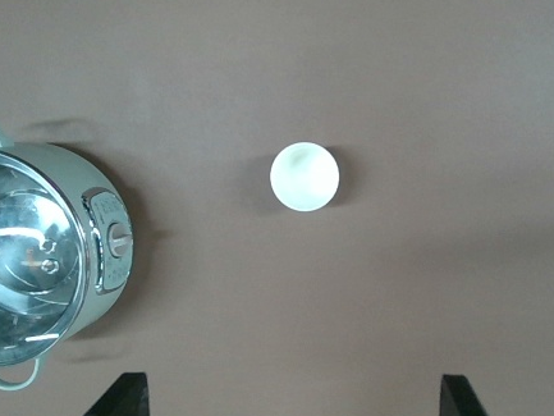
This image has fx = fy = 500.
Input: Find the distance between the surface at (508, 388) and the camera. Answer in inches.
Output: 25.2
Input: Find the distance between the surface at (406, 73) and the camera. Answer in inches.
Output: 24.0
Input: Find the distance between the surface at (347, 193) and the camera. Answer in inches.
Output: 25.1
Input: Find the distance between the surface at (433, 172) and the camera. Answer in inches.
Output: 24.4
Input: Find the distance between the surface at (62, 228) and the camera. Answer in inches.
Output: 23.9
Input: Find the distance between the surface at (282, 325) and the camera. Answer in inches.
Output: 26.3
